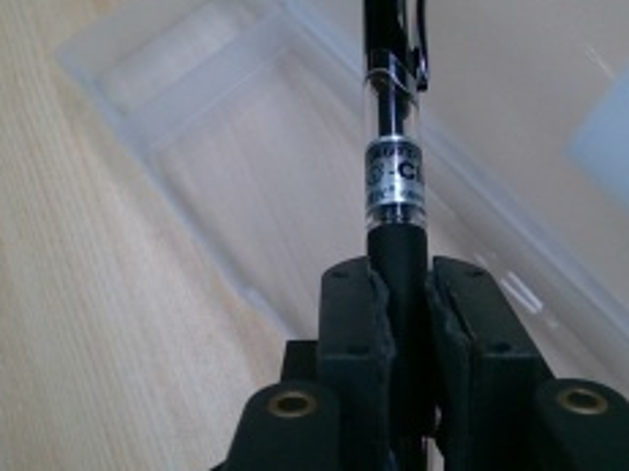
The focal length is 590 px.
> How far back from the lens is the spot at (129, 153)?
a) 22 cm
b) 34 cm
a)
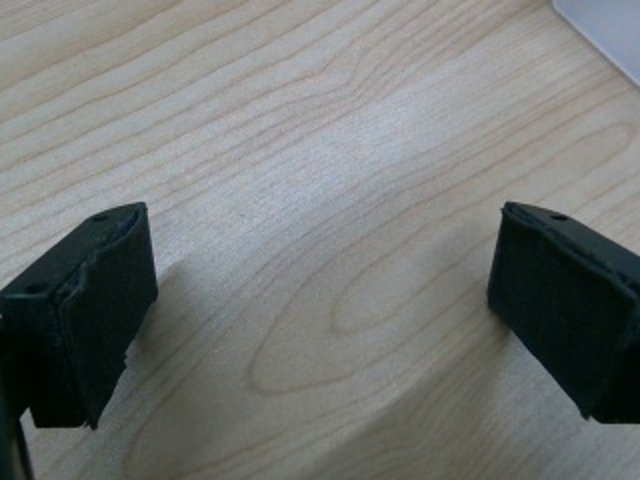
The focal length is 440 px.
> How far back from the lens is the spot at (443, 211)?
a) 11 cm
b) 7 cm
a)
